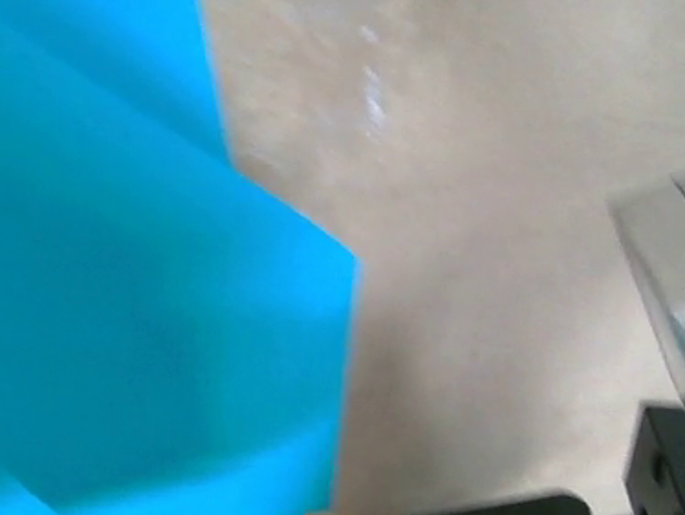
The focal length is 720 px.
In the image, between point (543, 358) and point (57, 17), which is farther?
point (543, 358)

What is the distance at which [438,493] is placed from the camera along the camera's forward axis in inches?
6.79

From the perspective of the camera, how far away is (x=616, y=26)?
7.17 inches

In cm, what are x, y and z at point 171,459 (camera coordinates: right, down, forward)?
(-2.8, 3.3, 11.3)

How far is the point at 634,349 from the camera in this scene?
230 mm

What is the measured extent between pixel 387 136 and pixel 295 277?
3.3 cm

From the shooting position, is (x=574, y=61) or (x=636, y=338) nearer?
(x=574, y=61)

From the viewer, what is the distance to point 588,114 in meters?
0.18

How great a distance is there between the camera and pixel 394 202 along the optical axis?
14.0 centimetres

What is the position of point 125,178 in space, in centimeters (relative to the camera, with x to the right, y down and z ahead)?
(-3.1, -1.1, 9.9)

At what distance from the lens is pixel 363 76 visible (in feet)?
0.42

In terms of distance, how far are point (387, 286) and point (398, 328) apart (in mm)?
11

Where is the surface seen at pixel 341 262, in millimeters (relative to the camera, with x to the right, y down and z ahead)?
(0, 1, 131)

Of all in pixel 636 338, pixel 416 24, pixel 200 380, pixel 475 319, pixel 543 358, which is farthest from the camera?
pixel 636 338

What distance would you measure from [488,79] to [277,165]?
0.186 ft

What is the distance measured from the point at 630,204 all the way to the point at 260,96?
58 millimetres

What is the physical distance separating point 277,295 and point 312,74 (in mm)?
38

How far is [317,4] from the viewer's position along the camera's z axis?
0.12 meters

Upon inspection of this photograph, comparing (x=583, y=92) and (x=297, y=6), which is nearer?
(x=297, y=6)

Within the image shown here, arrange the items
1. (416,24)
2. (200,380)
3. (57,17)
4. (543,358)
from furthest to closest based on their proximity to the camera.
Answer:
(543,358)
(416,24)
(200,380)
(57,17)

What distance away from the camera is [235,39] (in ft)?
0.36

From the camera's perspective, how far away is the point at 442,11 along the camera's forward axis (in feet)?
0.46

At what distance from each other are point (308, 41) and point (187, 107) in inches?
1.01
